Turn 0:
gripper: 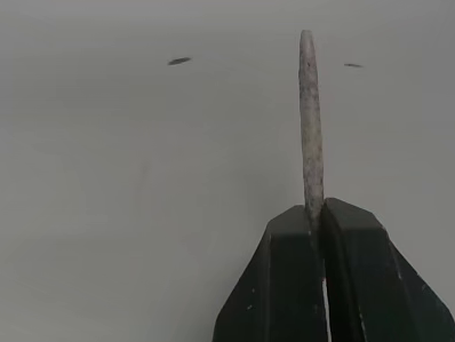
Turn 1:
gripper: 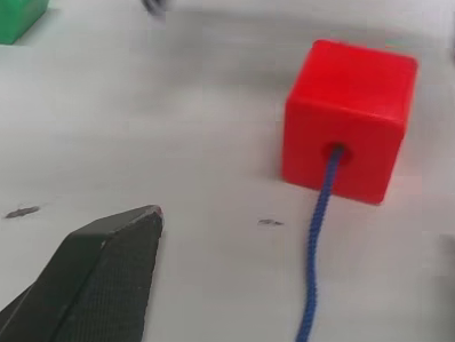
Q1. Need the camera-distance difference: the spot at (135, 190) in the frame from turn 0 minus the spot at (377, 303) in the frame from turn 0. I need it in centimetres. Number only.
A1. 7.0

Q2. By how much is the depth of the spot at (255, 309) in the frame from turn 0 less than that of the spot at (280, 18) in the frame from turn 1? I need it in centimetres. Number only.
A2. 12.2

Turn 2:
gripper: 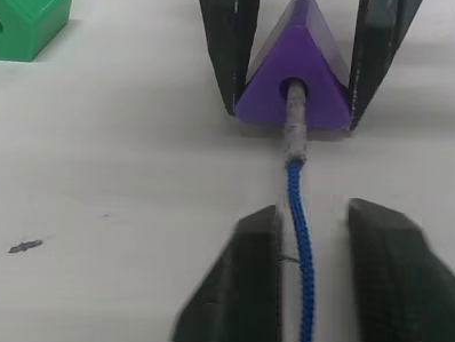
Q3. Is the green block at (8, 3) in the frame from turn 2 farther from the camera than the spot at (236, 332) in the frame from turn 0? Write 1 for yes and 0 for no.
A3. 1

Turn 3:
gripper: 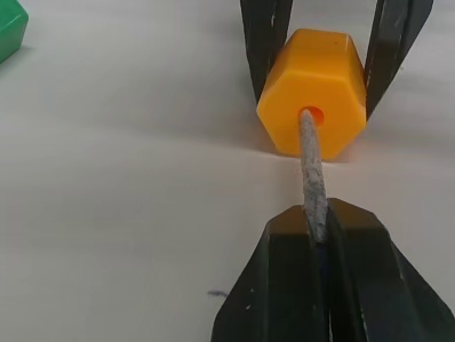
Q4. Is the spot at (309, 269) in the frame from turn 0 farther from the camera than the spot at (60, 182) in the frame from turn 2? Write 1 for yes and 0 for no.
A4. 0

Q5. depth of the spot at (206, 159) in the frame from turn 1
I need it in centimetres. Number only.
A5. 12.9

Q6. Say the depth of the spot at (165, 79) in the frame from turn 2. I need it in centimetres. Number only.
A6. 15.4

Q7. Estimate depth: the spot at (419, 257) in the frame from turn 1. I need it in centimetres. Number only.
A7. 10.4

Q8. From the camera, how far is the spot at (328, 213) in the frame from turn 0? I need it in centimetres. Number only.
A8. 8.5

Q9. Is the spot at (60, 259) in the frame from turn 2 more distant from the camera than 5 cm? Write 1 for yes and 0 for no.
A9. 1

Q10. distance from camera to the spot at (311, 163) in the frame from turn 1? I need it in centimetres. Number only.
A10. 11.4

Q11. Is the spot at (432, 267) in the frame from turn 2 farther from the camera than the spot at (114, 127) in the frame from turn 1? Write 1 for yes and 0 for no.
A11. 0

